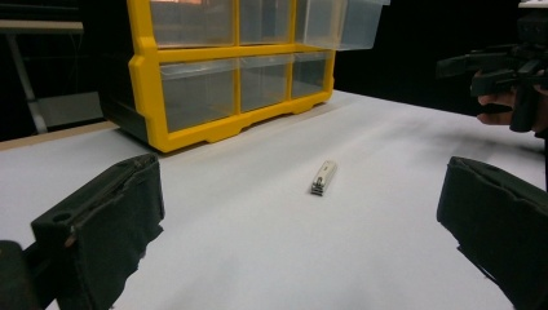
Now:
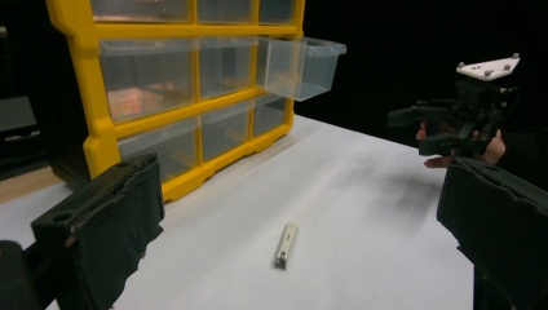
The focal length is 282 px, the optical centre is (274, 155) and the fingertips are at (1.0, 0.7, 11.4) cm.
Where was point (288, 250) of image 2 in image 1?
[326, 178]
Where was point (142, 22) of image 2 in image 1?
out of view
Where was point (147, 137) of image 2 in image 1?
[188, 68]
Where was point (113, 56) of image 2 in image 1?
out of view
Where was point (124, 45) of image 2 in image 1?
out of view
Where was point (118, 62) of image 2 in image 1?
out of view
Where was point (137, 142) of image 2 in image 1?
[178, 71]
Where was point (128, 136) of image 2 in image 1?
[170, 62]
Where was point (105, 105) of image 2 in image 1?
[150, 24]
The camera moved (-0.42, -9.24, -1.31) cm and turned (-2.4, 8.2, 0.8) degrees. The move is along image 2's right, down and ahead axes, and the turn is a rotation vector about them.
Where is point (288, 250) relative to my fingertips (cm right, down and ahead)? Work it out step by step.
Same point in image 1: (326, 178)
Lens distortion: small
Without the rotation = (326, 178) rotated by (2.4, -8.2, -0.8) degrees = (285, 165)
Shift in y = 165 - 250 = -85 px
Pixels from centre = 165 - 155 = 10 px
Depth = (focal length × move down - pixels from centre × move ahead) / shift = (282 × (-9.24) - 10 × (-1.31)) / (-85) = (-2605.68 - (-13.1)) / (-85) = -2592.58 / (-85) = 30.5 cm
Right of the camera = (x - centre x) × depth / focal length = (288 - 274) × 30.5 / 282 = 1.5 cm
Down from the camera = (y - centre y) × depth / focal length = (250 - 155) × 30.5 / 282 = 10.3 cm
From the fingertips = (right, down, depth) - fingertips = (1.5, 10.3, 30.5) - (1.0, 0.7, 11.4) = (0.5, 9.6, 19.1) cm
Between the fingers? no
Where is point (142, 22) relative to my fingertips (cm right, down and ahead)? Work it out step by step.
Same point in image 1: out of view, so can't triangulate
Depth by eye ≈ 28.2 cm
Right of the camera ≈ -13.3 cm
Down from the camera ≈ -13.5 cm
From the fingertips = (right, down, depth) - fingertips = (-13.3, -13.5, 28.2) - (1.0, 0.7, 11.4) = (-14.3, -14.2, 16.8) cm
Between the fingers? no
